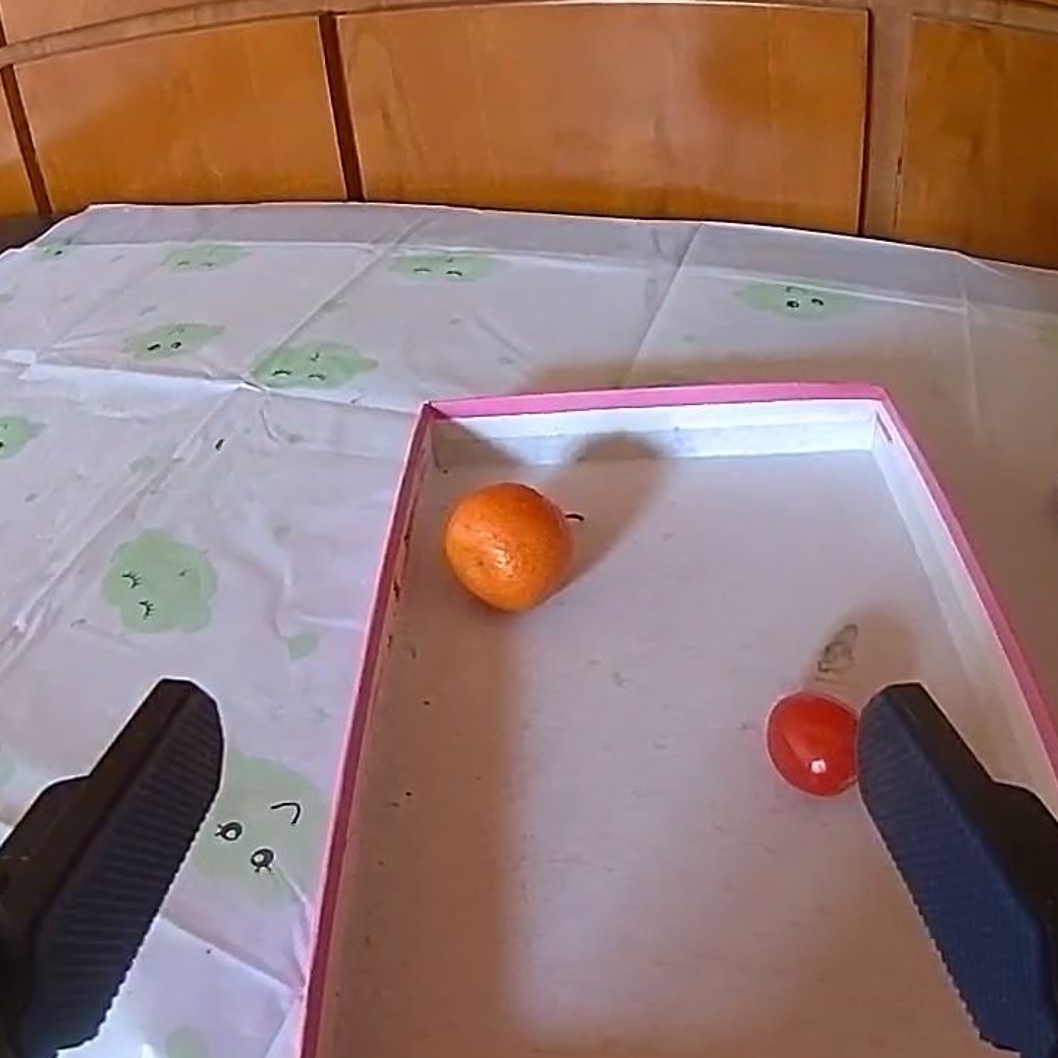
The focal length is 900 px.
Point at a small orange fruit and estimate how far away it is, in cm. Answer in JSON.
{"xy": [507, 538], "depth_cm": 27.8}
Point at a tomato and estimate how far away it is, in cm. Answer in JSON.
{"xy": [815, 735], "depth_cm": 22.2}
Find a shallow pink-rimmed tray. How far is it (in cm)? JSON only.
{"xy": [636, 1017], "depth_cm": 18.2}
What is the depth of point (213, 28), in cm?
61.3
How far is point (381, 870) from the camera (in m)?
0.219
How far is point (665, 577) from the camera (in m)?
0.305
